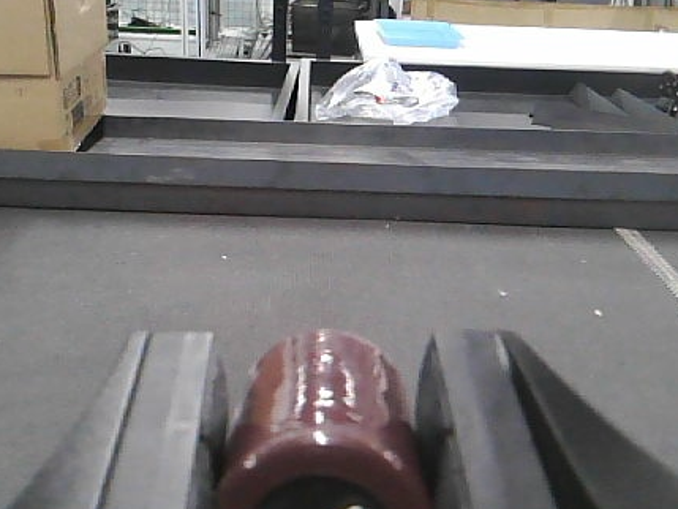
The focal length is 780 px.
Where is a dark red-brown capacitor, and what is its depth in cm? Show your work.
Pixel: (324, 437)
Edges: (226, 454), (416, 454)
Span in pixels = 416 - 226 = 190 px
Real span ≈ 2.2 cm
Depth = focal length · real span / span in pixels = 780 · 2.2 / 190 = 9.0 cm
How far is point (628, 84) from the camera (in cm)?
175.0
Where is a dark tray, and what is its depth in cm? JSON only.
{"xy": [196, 95], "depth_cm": 168.7}
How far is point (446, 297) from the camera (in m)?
0.785
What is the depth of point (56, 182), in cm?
93.5
